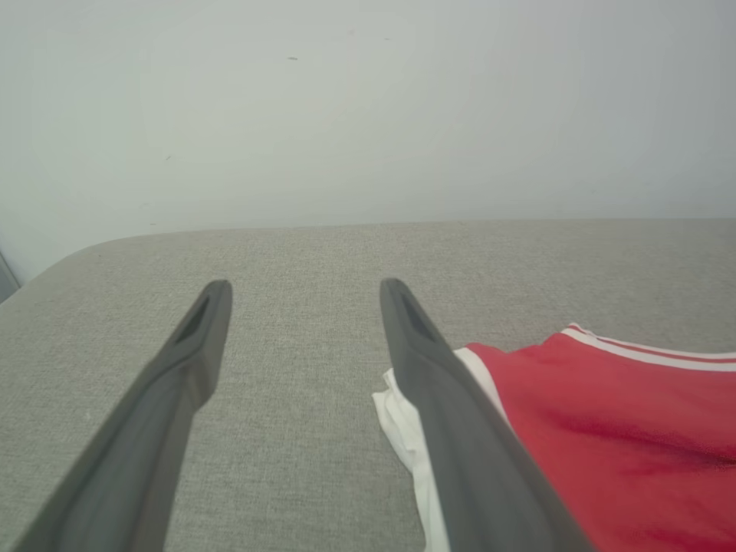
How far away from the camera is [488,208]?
1.926 ft

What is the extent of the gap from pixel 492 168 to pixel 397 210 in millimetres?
145

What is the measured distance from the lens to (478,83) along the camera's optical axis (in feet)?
1.604

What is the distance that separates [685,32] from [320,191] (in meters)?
0.490

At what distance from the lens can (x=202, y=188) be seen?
0.561 meters

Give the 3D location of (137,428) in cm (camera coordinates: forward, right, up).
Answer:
(6.0, -3.9, -2.6)

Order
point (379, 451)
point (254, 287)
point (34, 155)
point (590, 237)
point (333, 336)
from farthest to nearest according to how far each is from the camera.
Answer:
point (34, 155)
point (590, 237)
point (254, 287)
point (333, 336)
point (379, 451)

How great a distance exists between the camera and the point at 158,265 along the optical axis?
34.8 cm

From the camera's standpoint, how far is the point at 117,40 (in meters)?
0.439

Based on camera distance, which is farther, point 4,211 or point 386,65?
point 4,211

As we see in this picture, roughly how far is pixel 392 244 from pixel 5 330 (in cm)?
35.3

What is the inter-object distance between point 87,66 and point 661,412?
683 mm

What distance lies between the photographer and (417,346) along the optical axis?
0.082 metres

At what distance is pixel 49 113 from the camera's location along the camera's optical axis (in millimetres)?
486

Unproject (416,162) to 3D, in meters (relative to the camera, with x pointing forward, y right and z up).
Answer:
(0.545, 0.067, 0.162)

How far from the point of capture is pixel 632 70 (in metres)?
0.485

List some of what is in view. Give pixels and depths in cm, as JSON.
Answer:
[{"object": "pale wall", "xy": [322, 116], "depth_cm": 50.6}, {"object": "garment", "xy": [659, 428], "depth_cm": 18.4}]

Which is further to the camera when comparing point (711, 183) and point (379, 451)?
point (711, 183)
